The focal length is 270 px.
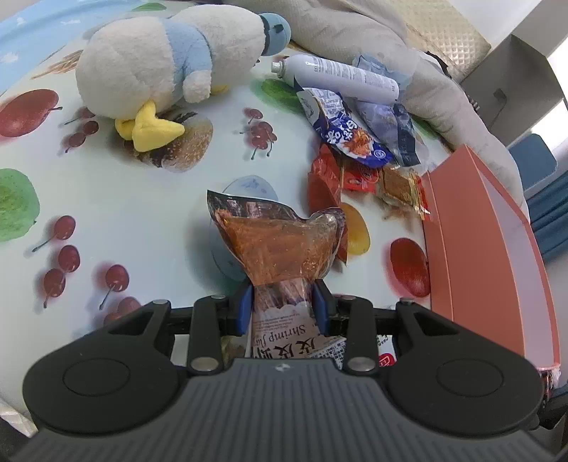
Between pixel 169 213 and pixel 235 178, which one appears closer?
pixel 169 213

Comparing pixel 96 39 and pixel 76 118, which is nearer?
pixel 96 39

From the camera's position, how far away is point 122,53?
0.459 ft

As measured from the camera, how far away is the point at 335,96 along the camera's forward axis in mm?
359

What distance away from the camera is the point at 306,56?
13.70 inches

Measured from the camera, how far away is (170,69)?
0.175m

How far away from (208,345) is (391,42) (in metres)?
0.719

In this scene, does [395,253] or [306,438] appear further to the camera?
[395,253]

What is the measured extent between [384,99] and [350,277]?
1.086 ft

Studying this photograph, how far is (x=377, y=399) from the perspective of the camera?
46mm

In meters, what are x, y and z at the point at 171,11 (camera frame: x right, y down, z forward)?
(-0.230, -0.434, 0.375)

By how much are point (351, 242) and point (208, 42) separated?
0.255 meters

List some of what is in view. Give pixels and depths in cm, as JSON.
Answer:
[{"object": "fruit-print sheet", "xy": [142, 213], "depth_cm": 19.0}, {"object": "white spray bottle", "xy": [341, 76], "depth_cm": 36.6}]

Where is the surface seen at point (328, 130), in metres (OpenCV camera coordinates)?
(0.059, -0.124, 0.335)

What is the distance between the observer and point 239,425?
0.133 ft

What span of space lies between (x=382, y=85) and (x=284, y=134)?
0.746 feet

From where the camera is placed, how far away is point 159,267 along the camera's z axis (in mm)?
175

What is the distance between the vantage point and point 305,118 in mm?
356
